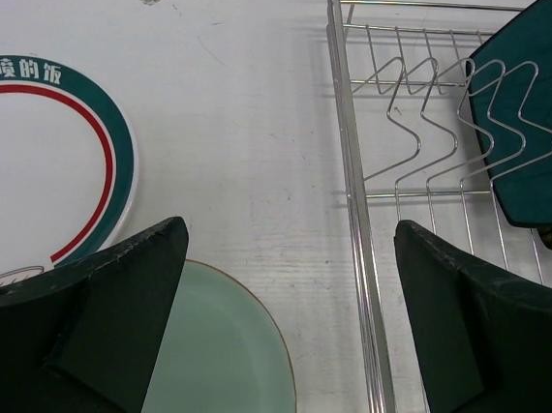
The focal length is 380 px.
The distance from the camera to the rack at x=401, y=47 is 38.7 cm.
The forward offset of the white teal-rimmed plate at x=68, y=139 from the gripper's fingertips along the gripper's axis is 13.8 cm.
In the left-right direction, the rack at x=401, y=47 is displaced from the claw by 10.4 cm right.
I need to move sideways to line up with the white teal-rimmed plate at x=68, y=139, and the move is 18.5 cm left.
Laterally, the teal plate at x=223, y=360 lies away from the gripper tips by 5.3 cm left.
